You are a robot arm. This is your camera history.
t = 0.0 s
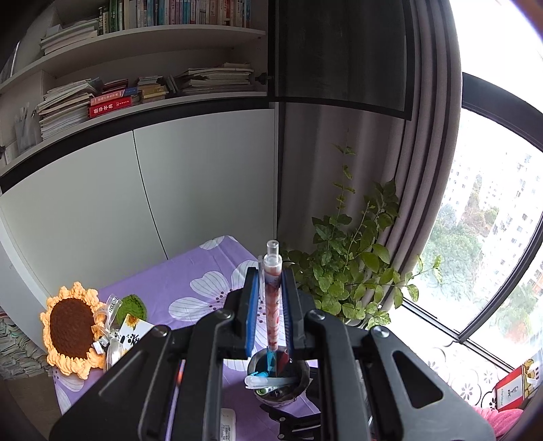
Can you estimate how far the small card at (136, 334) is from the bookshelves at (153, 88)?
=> 0.668m.
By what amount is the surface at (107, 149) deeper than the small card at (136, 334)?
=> 0.146m.
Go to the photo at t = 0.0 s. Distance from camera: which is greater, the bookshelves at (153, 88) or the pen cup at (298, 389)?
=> The bookshelves.
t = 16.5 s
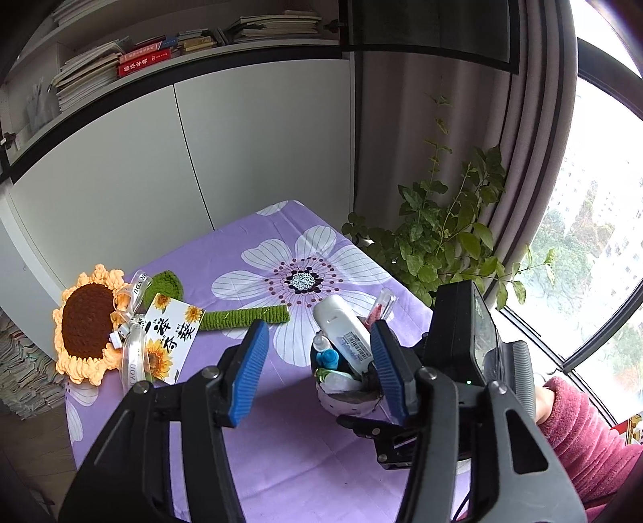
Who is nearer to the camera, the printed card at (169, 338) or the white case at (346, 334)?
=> The white case.
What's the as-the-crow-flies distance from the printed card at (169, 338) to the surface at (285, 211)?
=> 0.330m.
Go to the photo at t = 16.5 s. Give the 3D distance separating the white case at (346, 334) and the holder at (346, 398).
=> 0.046m.
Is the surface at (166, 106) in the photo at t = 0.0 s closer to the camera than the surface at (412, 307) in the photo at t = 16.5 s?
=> No.
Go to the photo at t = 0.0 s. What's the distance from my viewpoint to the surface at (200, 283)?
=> 0.421m.
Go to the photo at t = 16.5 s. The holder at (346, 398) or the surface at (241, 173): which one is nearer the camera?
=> The holder at (346, 398).
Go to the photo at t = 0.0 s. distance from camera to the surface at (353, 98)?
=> 0.511m.
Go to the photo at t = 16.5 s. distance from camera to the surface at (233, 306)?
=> 0.327m.
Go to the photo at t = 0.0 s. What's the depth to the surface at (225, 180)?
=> 0.736m.
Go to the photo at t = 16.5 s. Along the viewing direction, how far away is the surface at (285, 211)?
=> 0.492m.
